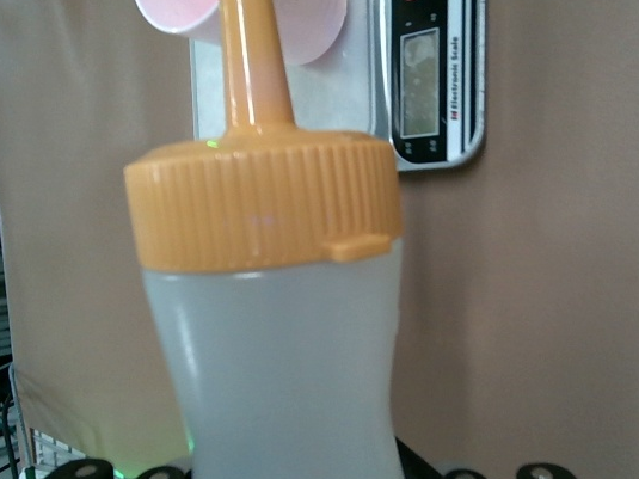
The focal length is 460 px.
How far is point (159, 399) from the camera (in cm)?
43.8
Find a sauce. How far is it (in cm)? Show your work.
Location: (274, 372)
Opposite edges: (142, 270), (401, 260)
Apparent size = sqrt((401 - 142)^2 + (270 - 260)^2) = 259 px
Actual size ≈ 4.6 cm
Depth = focal length * actual size / apparent size = 460 * 4.6 / 259 = 8.2 cm
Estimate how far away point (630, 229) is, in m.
0.218
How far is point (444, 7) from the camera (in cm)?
23.5
